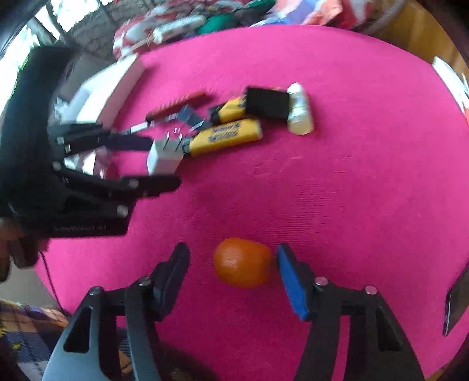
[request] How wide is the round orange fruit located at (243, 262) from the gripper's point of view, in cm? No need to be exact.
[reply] Looks like 4 cm.
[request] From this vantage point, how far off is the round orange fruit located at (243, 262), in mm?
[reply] 106 mm, roughly.
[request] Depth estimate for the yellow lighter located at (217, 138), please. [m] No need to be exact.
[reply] The camera is 0.16 m from the yellow lighter located at (217, 138).
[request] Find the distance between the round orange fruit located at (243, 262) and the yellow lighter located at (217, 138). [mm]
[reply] Around 110 mm.
